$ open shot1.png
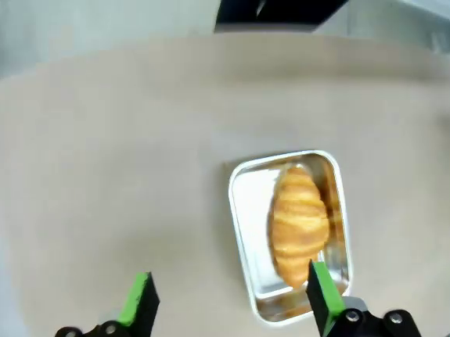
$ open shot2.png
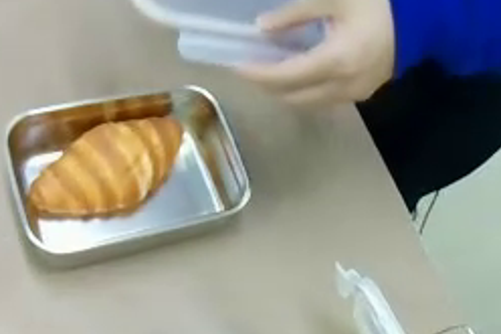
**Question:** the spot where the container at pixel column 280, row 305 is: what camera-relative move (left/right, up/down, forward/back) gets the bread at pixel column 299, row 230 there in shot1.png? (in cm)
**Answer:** Left 1.3 cm; down 10.1 cm; forward 2.8 cm.

